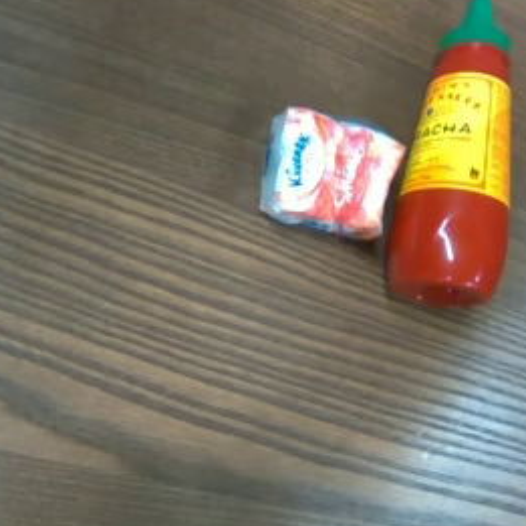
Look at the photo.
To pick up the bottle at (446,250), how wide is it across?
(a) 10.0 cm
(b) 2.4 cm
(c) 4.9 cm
(c) 4.9 cm
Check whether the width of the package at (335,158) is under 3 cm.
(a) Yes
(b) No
(b) No
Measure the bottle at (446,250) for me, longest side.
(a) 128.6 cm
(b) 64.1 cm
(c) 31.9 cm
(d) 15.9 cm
(d) 15.9 cm
